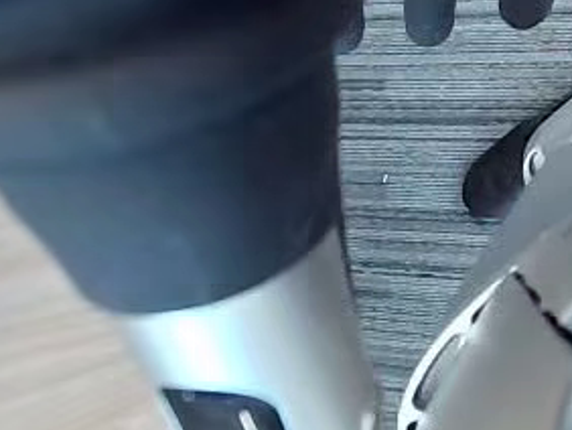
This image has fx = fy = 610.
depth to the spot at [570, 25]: 54.0 cm
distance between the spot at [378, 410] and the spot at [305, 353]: 2.6 cm
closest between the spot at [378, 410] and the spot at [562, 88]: The spot at [378, 410]
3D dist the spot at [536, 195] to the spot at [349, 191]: 45.3 cm
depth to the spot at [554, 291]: 10.7 cm
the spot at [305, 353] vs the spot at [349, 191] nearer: The spot at [305, 353]
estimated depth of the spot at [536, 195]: 18.1 cm
